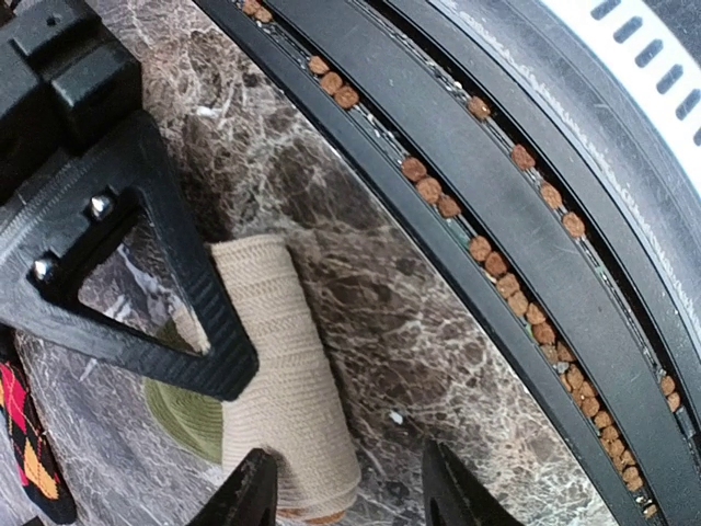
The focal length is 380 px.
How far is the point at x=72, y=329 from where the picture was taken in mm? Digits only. 75
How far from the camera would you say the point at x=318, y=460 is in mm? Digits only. 101
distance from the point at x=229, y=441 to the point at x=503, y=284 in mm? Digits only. 100
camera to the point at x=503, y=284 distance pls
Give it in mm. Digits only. 114
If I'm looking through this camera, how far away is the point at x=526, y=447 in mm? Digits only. 111
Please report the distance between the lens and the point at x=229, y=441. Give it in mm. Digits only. 104
